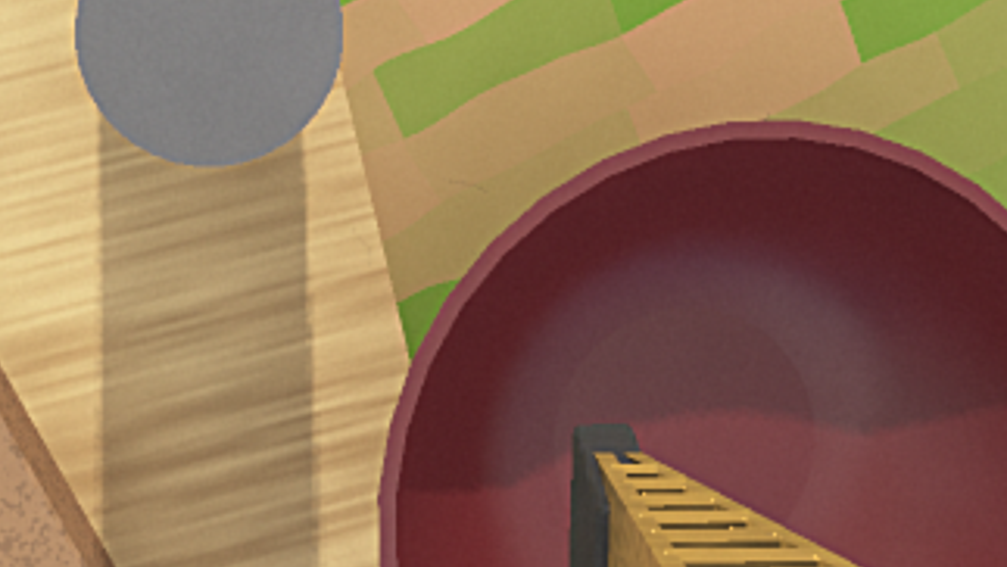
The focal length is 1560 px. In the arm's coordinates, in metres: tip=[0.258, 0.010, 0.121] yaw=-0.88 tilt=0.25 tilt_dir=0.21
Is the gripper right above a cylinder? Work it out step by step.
Cylinder: at (210, 32)
Going straight down, the gripper lands at: (207, 257)
Offset right in the image ≈ -0.001 m
Offset up in the image ≈ 0.044 m
Image right, in the arm's axes = (cos(yaw), sin(yaw)) = (cos(-0.88), sin(-0.88)) = (0.637, -0.771)
Image up, in the arm's axes = (-sin(yaw), cos(yaw)) = (0.771, 0.637)
Move = offset right × image right + offset up × image up = -0.001 × (0.637, -0.771) + 0.044 × (0.771, 0.637) = (0.033, 0.029) m
Target = tip + move = (0.258, 0.010) + (0.033, 0.029) = (0.291, 0.039) m
Length of the move = √(0.033² + 0.029²) = 0.044 m
Lined up (within 0.02 m)? 0.044 ≥ 0.02, so no
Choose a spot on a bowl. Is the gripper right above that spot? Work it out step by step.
Bowl: at (774, 387)
Going straight down, the gripper lands at: (207, 257)
Offset right in the image ≈ 0.110 m
Offset up in the image ≈ -0.029 m
Image right, in the arm's axes = (cos(yaw), sin(yaw)) = (cos(-0.88), sin(-0.88)) = (0.637, -0.771)
Image up, in the arm's axes = (-sin(yaw), cos(yaw)) = (0.771, 0.637)
Move = offset right × image right + offset up × image up = 0.110 × (0.637, -0.771) + (-0.029) × (0.771, 0.637) = (0.048, -0.103) m
Target = tip + move = (0.258, 0.010) + (0.048, -0.103) = (0.306, -0.093) m
Length of the move = √(0.048² + (-0.103)²) = 0.114 m
Lined up (within 0.02 m)? 0.114 ≥ 0.02, so no
